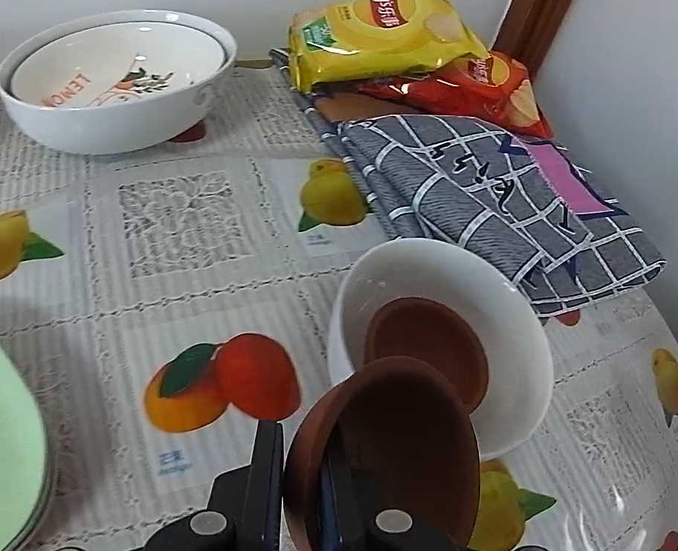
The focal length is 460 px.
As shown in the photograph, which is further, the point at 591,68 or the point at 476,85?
the point at 591,68

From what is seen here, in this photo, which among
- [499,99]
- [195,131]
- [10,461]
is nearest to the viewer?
[10,461]

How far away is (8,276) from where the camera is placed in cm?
22.8

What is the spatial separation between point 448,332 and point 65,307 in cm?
21.8

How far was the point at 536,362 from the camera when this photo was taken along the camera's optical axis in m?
0.23

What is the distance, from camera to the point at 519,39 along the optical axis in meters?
0.56

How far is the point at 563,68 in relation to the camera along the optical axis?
0.55m

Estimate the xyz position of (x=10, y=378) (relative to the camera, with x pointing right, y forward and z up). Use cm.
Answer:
(-14.5, 16.1, -4.3)

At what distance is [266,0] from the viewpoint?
42.8 centimetres

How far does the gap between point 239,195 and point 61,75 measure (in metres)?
0.22

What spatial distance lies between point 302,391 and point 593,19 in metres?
0.60

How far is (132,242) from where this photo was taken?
0.887ft

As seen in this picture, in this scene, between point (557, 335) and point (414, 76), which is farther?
point (414, 76)

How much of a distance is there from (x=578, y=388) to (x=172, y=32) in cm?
45.1

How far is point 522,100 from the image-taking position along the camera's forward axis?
0.42 metres

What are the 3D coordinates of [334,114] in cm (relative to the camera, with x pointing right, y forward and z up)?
(-0.2, 39.7, 14.6)

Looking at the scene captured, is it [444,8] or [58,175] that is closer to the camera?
[58,175]

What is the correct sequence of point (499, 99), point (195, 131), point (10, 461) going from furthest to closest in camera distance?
point (499, 99) > point (195, 131) > point (10, 461)

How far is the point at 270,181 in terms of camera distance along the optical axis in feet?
1.08

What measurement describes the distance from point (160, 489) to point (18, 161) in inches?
10.97

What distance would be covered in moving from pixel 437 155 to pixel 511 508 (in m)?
0.26

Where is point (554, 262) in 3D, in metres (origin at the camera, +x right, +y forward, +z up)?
(0.165, 0.322, 0.012)

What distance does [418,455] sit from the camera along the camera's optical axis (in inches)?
4.98
